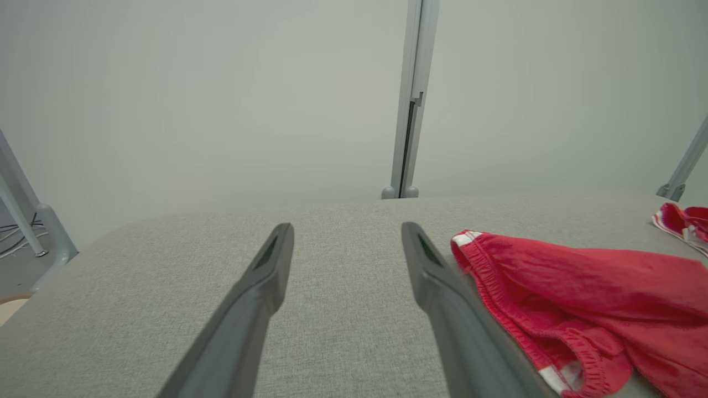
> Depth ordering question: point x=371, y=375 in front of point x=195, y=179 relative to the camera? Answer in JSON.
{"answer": true}
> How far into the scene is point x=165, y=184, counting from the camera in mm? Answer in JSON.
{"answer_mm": 722}
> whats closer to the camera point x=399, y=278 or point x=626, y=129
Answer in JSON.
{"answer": "point x=399, y=278"}
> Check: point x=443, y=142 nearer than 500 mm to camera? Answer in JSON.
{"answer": false}
